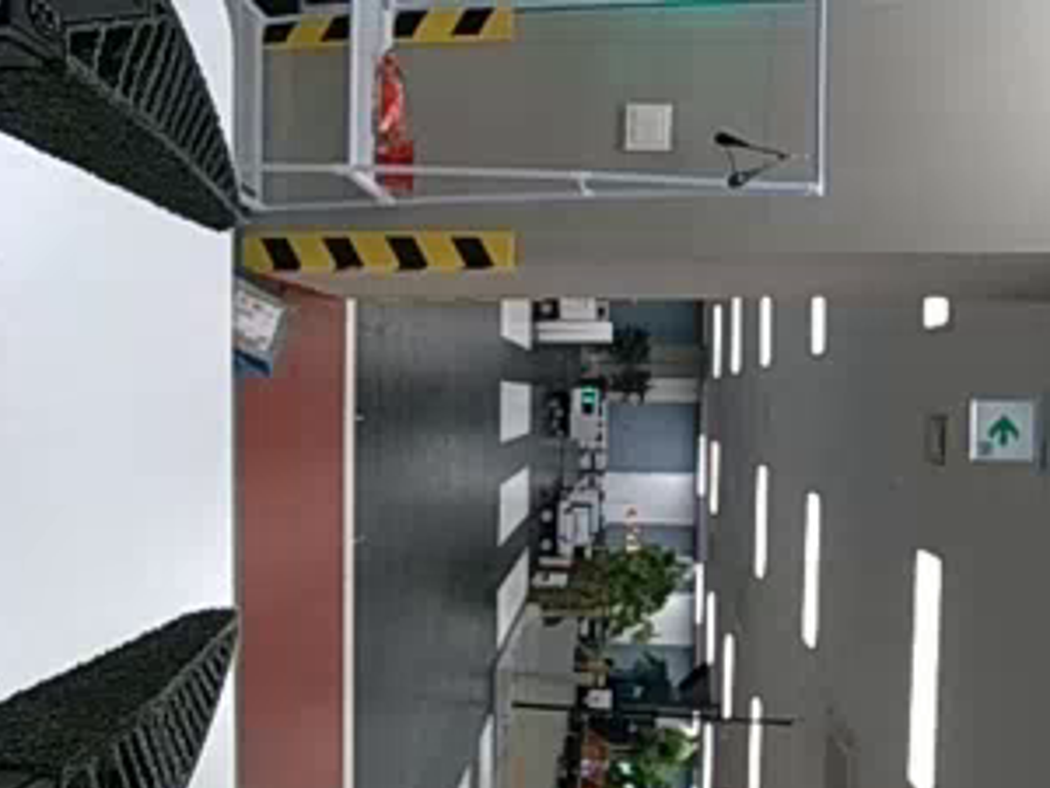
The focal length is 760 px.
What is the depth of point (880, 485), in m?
4.706
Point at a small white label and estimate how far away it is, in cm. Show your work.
Location: (1006, 418)
Endpoints: (971, 430), (1037, 430)
Size in the image = 1037 - 971 = 66 px
Real size: about 24.5 cm
Depth = focal length * real size / size in the image = 760 * 24.5 / 66 = 282.1 cm
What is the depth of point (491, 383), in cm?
644.5
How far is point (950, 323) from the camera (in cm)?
373.6
